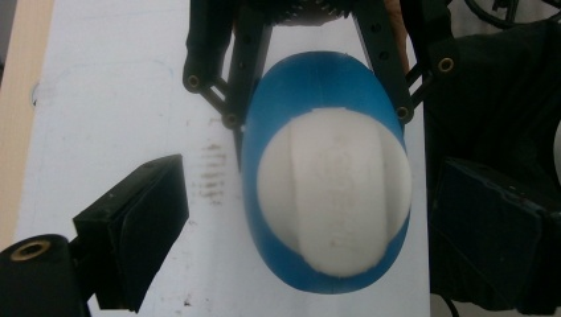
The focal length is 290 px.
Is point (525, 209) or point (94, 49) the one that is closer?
point (525, 209)

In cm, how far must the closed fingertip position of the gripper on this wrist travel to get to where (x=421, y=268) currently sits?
24.5

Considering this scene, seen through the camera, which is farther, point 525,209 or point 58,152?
point 58,152

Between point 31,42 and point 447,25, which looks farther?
point 31,42

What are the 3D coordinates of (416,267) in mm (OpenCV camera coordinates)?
(138, 111, 292)

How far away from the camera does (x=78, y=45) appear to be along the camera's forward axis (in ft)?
1.32

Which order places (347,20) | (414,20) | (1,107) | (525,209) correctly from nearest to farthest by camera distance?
(525,209)
(414,20)
(347,20)
(1,107)

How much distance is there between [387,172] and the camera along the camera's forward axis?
0.165 ft

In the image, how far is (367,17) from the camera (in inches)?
3.47

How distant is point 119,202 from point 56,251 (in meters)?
0.02

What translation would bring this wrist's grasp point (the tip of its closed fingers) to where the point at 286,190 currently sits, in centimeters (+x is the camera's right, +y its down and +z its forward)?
(-0.9, -0.2, -6.2)

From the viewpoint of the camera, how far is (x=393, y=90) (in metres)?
0.10

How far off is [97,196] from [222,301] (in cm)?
20.5

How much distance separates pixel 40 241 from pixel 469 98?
0.48 metres

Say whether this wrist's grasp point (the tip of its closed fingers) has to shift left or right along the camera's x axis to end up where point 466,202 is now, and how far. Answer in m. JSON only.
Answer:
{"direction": "right", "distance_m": 0.049}

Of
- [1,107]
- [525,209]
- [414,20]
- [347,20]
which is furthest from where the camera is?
[1,107]

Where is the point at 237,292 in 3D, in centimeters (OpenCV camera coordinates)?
(-4.8, 14.7, 31.4)

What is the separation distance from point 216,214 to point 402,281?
0.696 feet

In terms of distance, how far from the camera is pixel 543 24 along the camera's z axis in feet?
1.29

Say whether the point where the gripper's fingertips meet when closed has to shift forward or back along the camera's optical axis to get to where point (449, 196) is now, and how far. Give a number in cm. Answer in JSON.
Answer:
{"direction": "back", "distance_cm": 1.7}

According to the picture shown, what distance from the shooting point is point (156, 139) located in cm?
35.9

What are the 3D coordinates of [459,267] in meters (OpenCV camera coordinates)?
(0.246, 0.150, 0.393)

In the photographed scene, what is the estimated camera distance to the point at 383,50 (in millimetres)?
91

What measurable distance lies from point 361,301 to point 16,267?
0.30m

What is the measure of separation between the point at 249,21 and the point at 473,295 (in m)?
0.48

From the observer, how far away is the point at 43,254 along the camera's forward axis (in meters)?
0.07

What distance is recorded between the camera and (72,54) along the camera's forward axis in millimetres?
400
